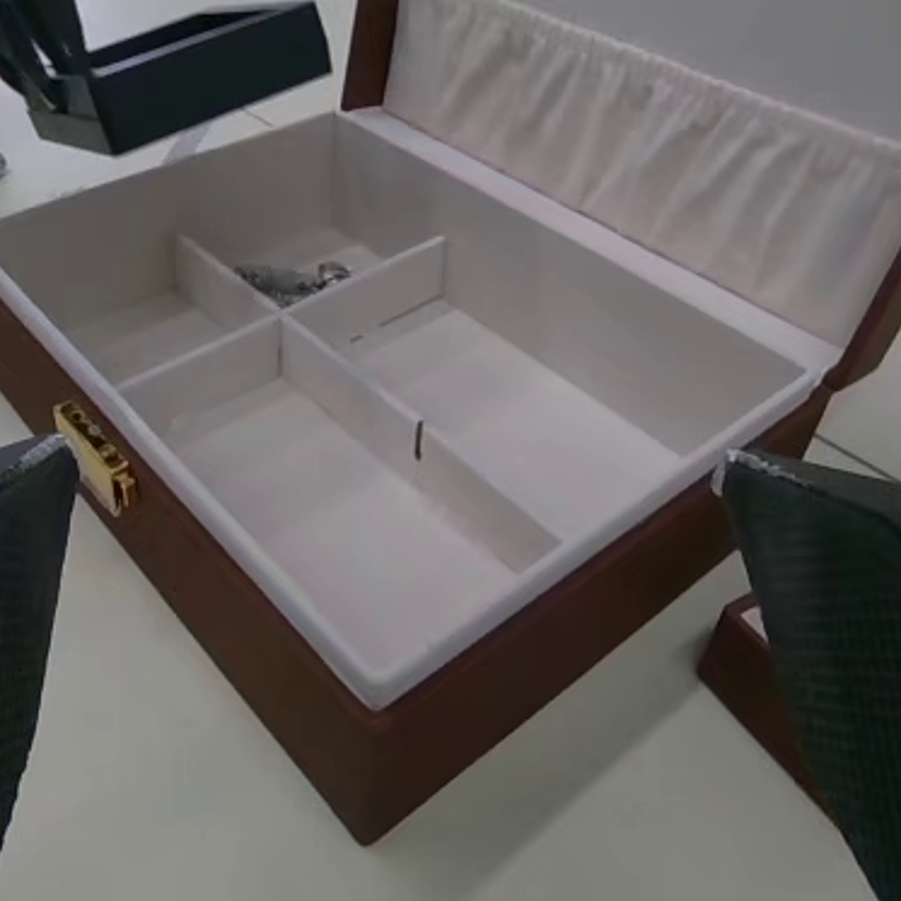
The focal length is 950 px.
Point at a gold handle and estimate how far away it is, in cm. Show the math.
Pixel: (107, 474)
Edge pixels: (72, 404), (125, 510)
Size in the image = sqrt((125 - 72)**2 + (510 - 404)**2) = 119 px
Real size ~ 3.4 cm
Distance from the camera = focal length * real size / size in the image = 950 * 3.4 / 119 = 27.1 cm
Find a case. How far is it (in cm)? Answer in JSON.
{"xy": [694, 80], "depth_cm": 29.1}
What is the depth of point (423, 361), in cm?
35.1
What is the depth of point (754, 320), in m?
0.288
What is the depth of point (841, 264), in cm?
27.2
